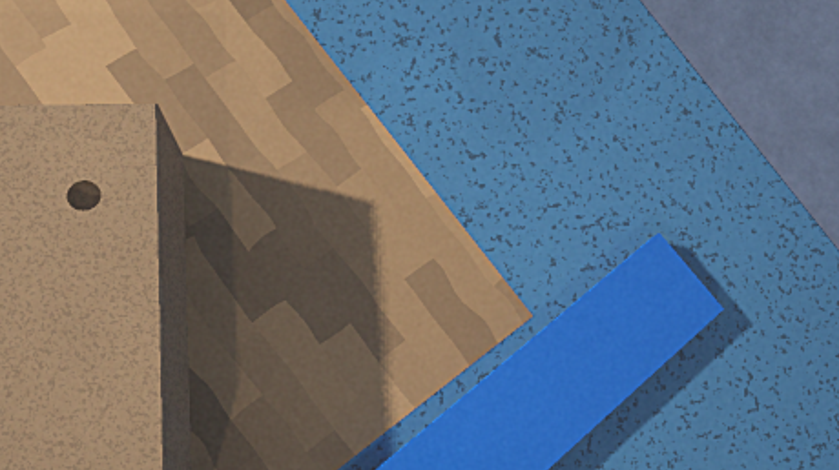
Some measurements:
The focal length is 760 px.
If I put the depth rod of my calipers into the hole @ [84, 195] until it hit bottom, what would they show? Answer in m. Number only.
0.004
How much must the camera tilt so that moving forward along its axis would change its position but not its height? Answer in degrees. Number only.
72
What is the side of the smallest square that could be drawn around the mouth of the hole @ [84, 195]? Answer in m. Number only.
0.009
